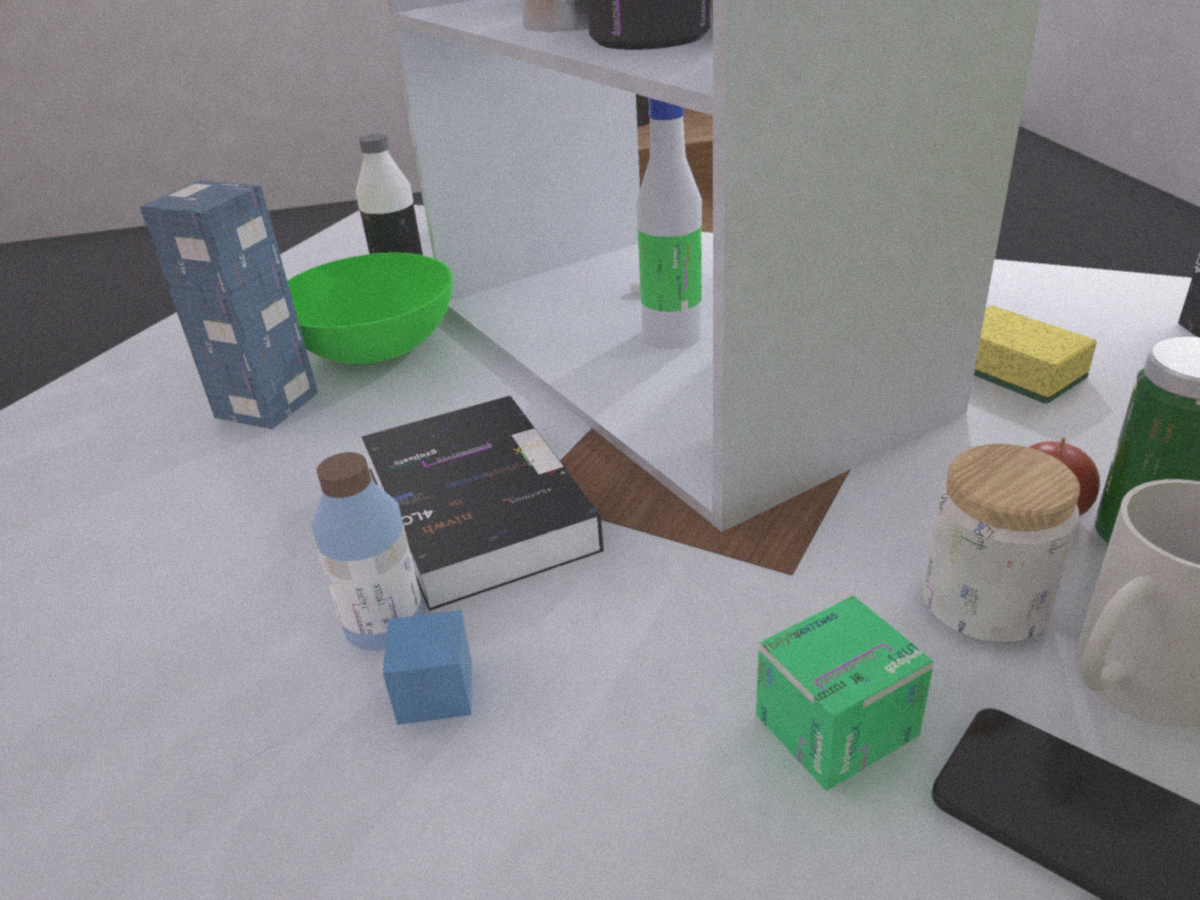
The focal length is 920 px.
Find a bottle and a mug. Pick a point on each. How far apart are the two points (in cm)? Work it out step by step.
Bottle: at (669, 236), depth ≈ 83.6 cm
Mug: at (1160, 614), depth ≈ 48.1 cm
Gap across the image ≈ 36.2 cm
Depth gap = 83.6 - 48.1 = 35.5 cm
Total distance = √(gap across the image² + depth gap²) = √(36.2² + 35.5²) = 50.7 cm
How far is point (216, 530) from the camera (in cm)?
72.6
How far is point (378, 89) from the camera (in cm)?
389.2
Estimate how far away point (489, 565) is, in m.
0.637
